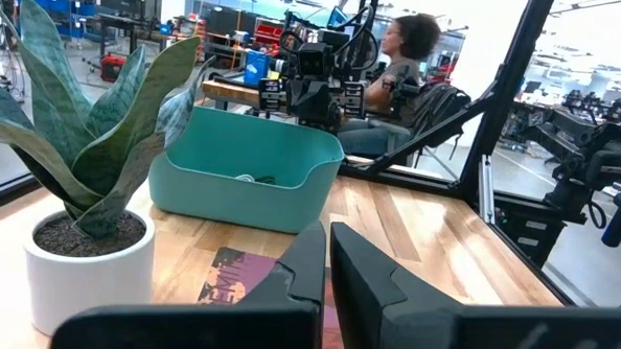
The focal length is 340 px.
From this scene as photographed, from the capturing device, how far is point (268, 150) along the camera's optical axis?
1.992 feet

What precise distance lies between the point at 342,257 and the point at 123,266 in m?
0.243

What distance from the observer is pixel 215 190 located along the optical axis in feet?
1.446

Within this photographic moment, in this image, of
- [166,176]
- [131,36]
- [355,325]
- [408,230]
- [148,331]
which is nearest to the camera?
[148,331]

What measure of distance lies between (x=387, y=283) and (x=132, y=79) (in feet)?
0.858

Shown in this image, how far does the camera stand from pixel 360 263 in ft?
0.249

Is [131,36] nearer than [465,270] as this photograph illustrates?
No

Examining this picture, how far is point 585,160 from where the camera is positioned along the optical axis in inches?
29.00

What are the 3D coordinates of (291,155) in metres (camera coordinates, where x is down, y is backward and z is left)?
(-0.035, -0.611, 0.035)

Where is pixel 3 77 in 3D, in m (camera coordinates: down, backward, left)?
(-0.967, -3.313, 3.071)

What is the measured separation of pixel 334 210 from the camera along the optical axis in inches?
23.07

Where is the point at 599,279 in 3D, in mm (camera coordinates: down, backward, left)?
(759, -2445, -2086)

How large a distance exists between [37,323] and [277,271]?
29.9 centimetres

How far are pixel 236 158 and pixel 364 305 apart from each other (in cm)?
56.0

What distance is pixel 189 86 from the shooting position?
0.921 ft

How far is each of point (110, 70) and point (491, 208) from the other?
5.398m

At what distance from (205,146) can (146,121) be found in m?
0.369

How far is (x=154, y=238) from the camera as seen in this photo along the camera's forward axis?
0.964ft

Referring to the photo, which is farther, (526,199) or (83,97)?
(526,199)

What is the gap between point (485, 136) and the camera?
724 millimetres

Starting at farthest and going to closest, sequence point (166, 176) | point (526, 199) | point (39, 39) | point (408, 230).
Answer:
point (526, 199) → point (408, 230) → point (166, 176) → point (39, 39)

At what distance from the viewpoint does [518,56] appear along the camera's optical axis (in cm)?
67.0

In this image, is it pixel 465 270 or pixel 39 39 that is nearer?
pixel 39 39
